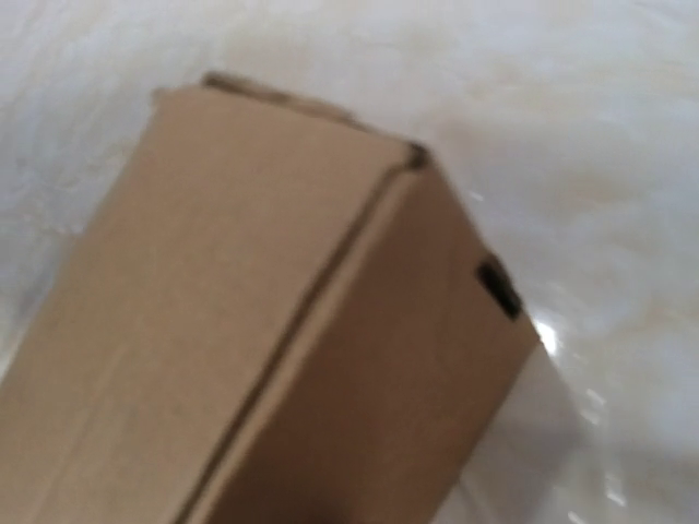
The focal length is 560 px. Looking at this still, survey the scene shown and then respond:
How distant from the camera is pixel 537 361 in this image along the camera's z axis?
0.457 ft

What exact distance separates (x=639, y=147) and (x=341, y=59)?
0.12 m

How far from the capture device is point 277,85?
8.85 inches

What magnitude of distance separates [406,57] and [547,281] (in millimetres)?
102

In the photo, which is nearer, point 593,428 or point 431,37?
point 593,428

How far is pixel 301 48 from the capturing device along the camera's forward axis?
0.23 meters

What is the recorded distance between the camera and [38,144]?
30.5 centimetres

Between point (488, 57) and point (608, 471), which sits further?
point (488, 57)

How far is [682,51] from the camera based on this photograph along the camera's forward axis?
15.1 cm

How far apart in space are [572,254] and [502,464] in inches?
2.32

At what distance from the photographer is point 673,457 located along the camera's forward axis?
11.6 centimetres

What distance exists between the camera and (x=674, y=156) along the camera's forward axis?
142 mm

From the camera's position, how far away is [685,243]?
0.13m

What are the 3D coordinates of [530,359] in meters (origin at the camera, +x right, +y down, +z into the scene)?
(0.049, 0.025, 0.140)

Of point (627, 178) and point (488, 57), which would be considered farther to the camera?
point (488, 57)

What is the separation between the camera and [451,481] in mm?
136

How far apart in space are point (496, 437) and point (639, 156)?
0.09 meters

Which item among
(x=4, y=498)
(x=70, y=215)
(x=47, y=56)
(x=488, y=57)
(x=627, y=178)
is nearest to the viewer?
(x=4, y=498)

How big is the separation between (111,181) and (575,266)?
8.23 inches

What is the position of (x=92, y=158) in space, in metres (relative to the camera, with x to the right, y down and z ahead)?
(-0.130, -0.053, 0.270)

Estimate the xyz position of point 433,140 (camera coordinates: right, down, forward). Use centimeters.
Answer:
(2.9, -4.0, 18.0)

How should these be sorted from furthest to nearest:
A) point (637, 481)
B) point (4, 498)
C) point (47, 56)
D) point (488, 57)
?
point (47, 56) > point (488, 57) > point (637, 481) > point (4, 498)

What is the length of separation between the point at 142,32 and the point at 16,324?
0.18 meters
